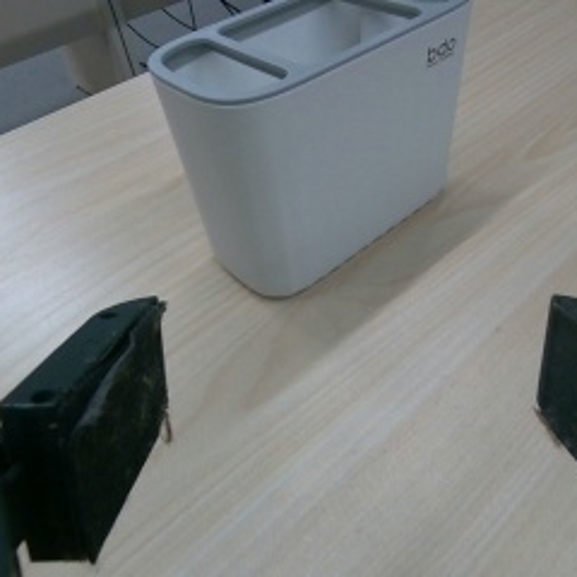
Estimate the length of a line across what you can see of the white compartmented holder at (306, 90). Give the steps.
Physical span: about 14.1 cm
Edges: (190, 180), (458, 86)
Span in pixels = sqrt((458 - 190)^2 + (180 - 86)^2) = 284 px
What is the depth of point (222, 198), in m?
0.234
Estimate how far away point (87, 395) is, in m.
0.072
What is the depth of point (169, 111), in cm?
22.1
